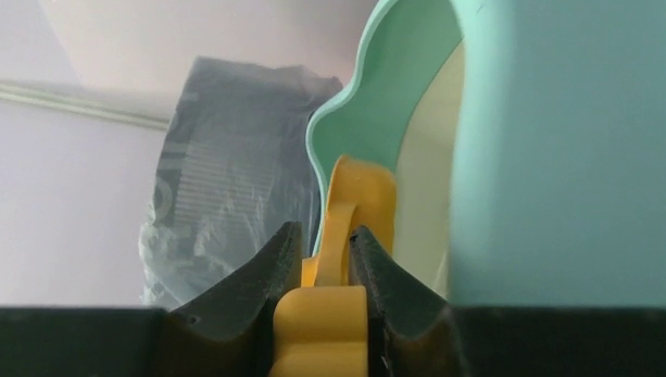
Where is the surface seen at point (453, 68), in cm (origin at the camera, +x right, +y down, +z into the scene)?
(9.0, -8.9, 34.8)

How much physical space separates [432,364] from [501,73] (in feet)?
0.399

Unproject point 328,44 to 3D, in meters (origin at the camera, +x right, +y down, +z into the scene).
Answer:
(-0.007, -0.219, 0.705)

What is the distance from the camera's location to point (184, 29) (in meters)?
0.717

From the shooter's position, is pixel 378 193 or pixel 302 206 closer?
pixel 378 193

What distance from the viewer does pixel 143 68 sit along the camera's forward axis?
850mm

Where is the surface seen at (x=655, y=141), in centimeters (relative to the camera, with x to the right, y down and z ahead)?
(8.9, -1.3, 12.8)

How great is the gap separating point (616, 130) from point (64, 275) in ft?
3.324

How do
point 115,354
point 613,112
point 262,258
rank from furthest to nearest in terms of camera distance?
1. point 613,112
2. point 262,258
3. point 115,354

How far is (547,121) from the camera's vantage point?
0.131 meters

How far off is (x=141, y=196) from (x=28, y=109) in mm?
308

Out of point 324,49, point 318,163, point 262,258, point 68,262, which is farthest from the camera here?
point 68,262

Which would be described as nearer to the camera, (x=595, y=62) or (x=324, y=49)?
(x=595, y=62)

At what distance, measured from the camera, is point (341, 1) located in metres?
0.613

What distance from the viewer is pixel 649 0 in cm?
14.5

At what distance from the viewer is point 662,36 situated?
0.458 feet

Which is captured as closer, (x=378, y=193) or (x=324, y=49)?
(x=378, y=193)

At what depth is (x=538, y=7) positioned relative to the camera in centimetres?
14.3

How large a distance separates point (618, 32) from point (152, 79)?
87.1 cm

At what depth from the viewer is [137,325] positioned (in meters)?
0.034

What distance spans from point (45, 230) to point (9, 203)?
0.091 metres

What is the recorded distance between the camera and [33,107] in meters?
0.992

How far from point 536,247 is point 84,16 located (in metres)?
0.796
